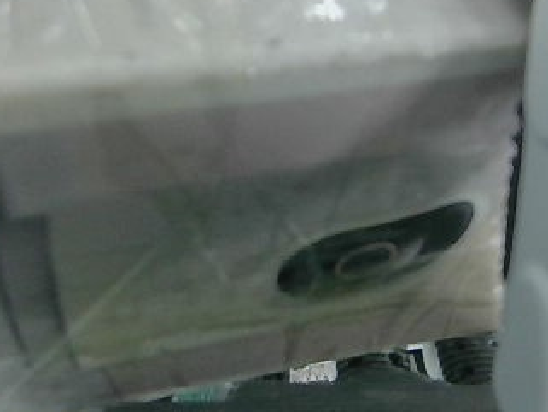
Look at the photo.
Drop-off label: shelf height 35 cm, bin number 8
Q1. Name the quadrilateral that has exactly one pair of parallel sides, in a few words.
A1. A trapezoid, or trapezium

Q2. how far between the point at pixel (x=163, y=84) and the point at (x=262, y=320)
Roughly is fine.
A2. 7 centimeters

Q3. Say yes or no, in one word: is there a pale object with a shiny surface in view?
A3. Yes

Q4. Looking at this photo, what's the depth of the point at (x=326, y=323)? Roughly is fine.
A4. 17 centimeters

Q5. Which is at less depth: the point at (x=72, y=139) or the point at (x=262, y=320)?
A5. the point at (x=72, y=139)

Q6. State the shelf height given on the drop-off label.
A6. The shelf height is 35 cm.

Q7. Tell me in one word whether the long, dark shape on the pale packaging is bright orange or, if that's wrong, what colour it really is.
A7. Black

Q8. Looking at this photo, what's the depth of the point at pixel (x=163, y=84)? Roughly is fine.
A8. 10 centimeters

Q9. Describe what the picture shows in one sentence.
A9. A blurry close-up shows a pale, shiny package or surface with a long, dark, rounded shape on it, and some dark items are partly visible along the bottom.

